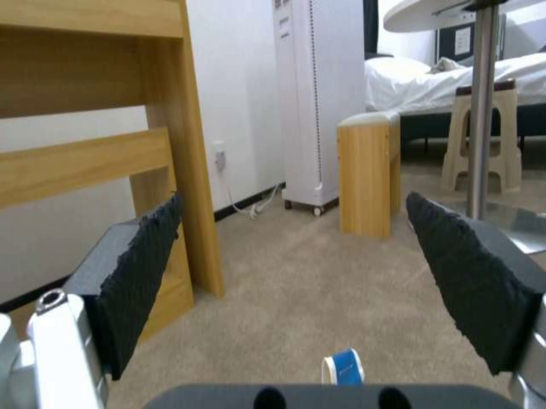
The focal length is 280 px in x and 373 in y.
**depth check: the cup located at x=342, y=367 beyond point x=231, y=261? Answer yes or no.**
no

